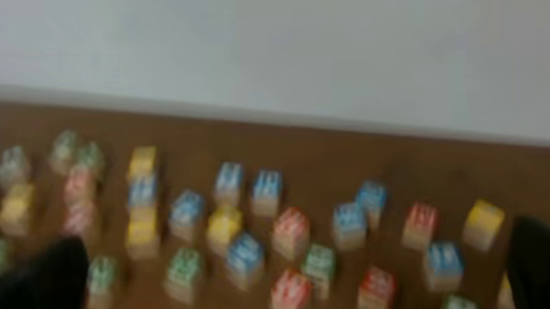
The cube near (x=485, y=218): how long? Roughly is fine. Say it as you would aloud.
five centimetres
